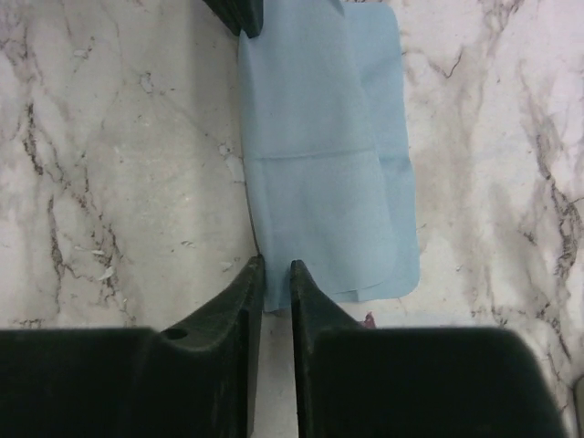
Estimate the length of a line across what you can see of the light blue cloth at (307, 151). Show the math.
Real size ≈ 7.3 cm
Edges: (243, 158), (406, 141)
Apparent size = √((406 - 243)² + (158 - 141)²) = 164 px
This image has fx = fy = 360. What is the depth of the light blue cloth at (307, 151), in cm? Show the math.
Depth = focal length · real size / apparent size = 360 · 7.3 / 164 = 16.0 cm
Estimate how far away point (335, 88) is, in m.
0.160
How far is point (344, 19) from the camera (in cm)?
16.2
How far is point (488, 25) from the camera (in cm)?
16.7
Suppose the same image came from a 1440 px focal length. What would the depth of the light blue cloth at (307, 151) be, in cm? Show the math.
Depth = focal length · real size / apparent size = 1440 · 7.3 / 164 = 64.1 cm
